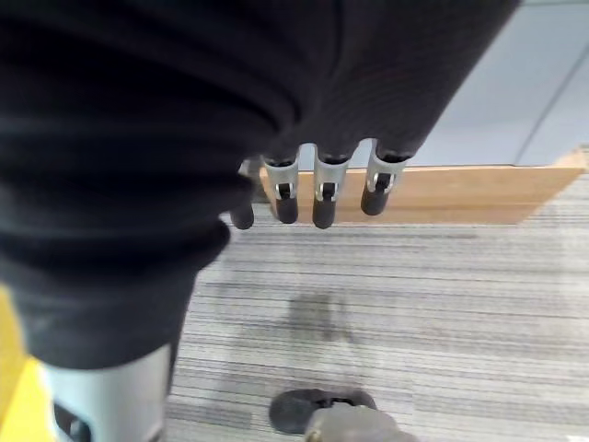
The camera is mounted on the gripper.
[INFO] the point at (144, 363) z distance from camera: 7 cm.
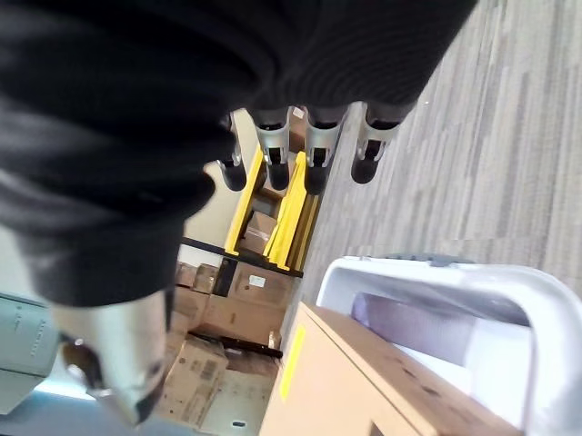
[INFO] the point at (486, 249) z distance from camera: 82 cm.
